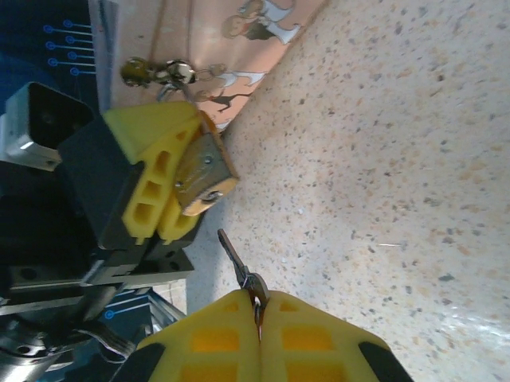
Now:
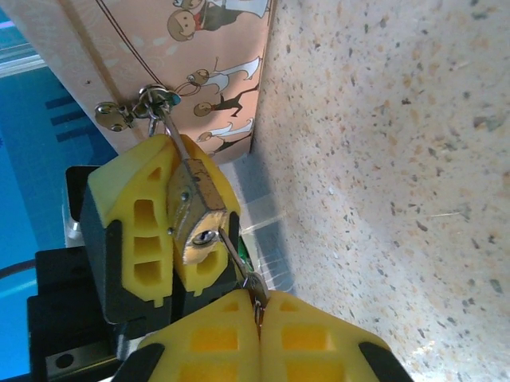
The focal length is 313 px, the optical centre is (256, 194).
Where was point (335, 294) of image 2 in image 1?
hidden
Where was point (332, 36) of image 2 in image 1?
[347, 113]
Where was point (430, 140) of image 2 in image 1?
[396, 200]
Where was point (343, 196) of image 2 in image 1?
[311, 217]
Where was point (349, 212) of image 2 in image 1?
[312, 230]
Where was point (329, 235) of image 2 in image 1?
[283, 244]
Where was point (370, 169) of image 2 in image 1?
[343, 205]
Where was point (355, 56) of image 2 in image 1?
[361, 133]
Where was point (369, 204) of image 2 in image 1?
[333, 227]
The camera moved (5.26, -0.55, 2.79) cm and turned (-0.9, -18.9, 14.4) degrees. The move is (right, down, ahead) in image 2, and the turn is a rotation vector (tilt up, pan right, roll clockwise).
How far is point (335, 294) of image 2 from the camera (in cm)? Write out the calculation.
Match in image 1: hidden, so can't triangulate
Depth ≈ 18.5 cm
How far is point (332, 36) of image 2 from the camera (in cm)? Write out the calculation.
Match in image 1: (347, 113)
Lens distortion: small
With the camera's turn undone = (347, 113) rotated by (0.9, 18.9, -14.4) degrees = (446, 57)
Disparity in x = 446 - 332 = 114 px
Pixels from centre = 446 - 256 = 190 px
Depth = (focal length × move right - pixels from centre × move ahead) / disparity = (313 × 5.26 - 190 × 2.79) / 114 = (1646.38 - 530.1) / 114 = 1116.28 / 114 = 9.8 cm
